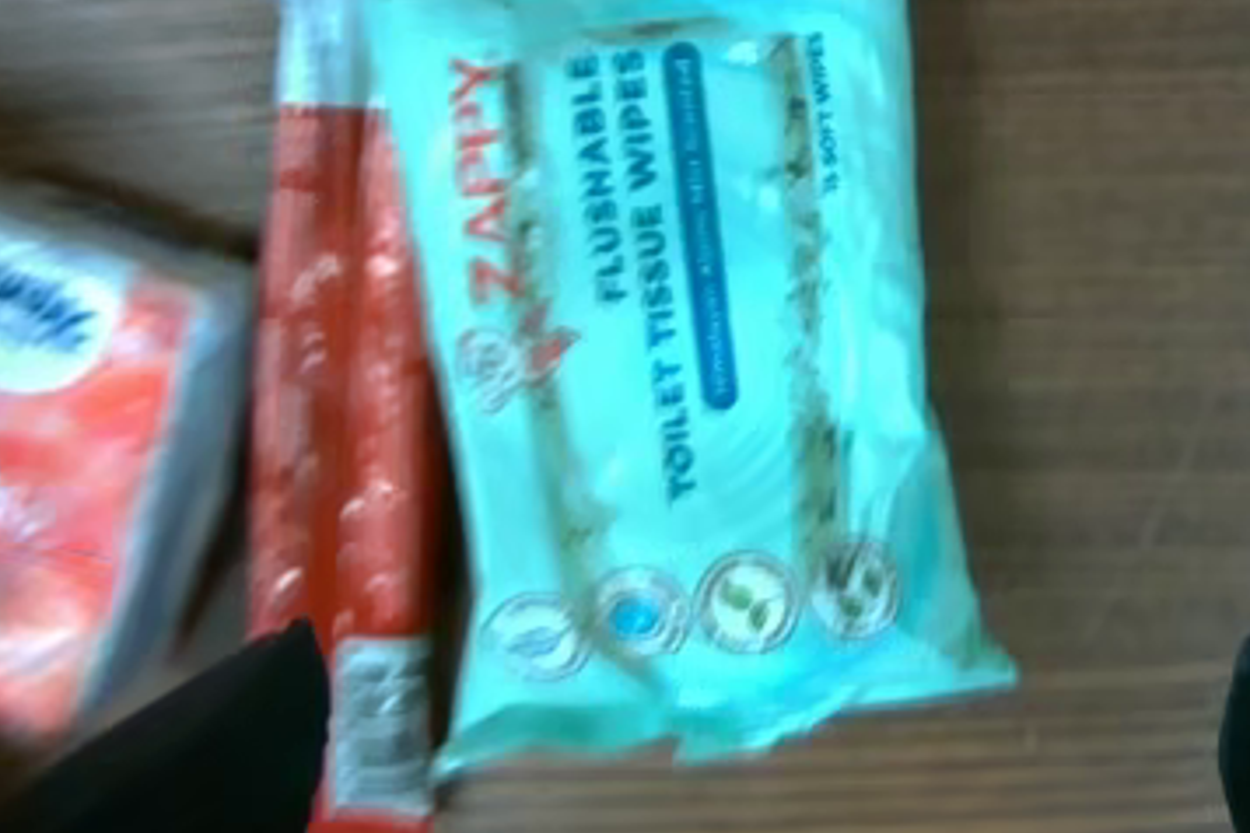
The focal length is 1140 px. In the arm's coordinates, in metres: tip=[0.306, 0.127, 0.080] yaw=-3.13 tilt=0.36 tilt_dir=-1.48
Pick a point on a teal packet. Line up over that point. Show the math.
Teal packet: at (649, 68)
Where the gripper would land: (787, 498)
Gap right in the picture ≈ -0.019 m
Gap up in the picture ≈ 0.057 m
Picture right, in the arm's axes = (cos(yaw), sin(yaw)) = (cos(-3.13), sin(-3.13)) = (-1.000, -0.012)
Picture up, in the arm's axes = (-sin(yaw), cos(yaw)) = (0.012, -1.000)
Move = gap right * picture right + gap up * picture up = -0.019 * (-1.000, -0.012) + 0.057 * (0.012, -1.000) = (0.020, -0.057) m
Target = tip + move = (0.306, 0.127) + (0.020, -0.057) = (0.326, 0.070) m
Distance to move = sqrt(0.020^2 + (-0.057)^2) = 0.060 m
Already lined up (within 0.02 m)? 0.060 >= 0.02, so no
